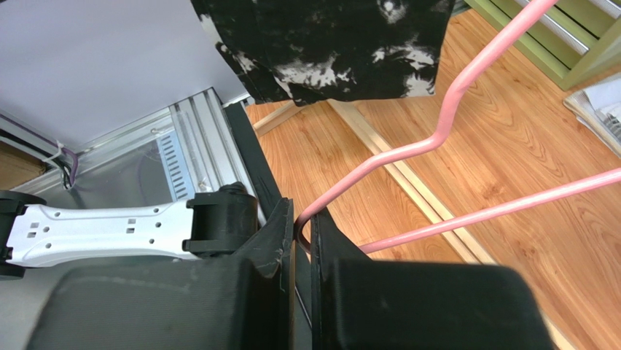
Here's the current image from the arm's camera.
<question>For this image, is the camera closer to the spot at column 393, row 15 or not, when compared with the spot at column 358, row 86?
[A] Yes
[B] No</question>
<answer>[A]</answer>
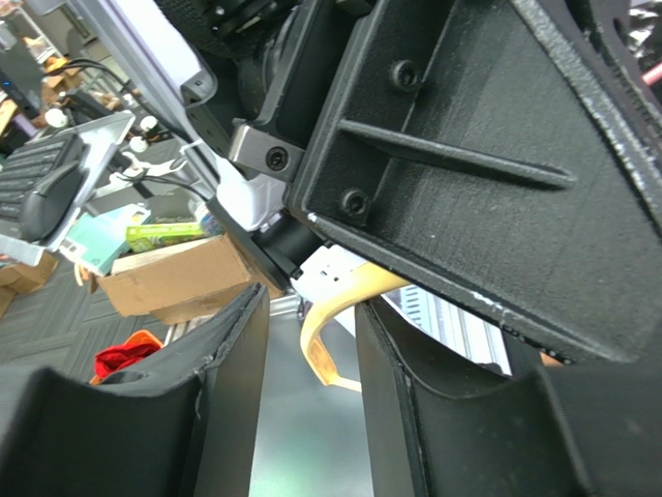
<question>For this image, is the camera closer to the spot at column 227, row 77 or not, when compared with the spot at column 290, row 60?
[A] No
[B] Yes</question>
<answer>[A]</answer>
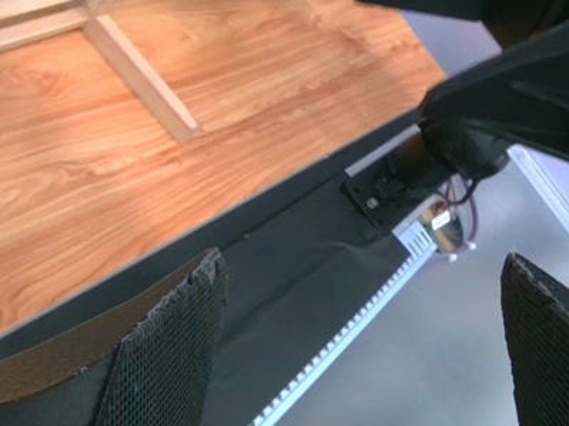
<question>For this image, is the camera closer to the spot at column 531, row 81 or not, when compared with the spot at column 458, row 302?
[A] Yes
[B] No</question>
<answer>[A]</answer>
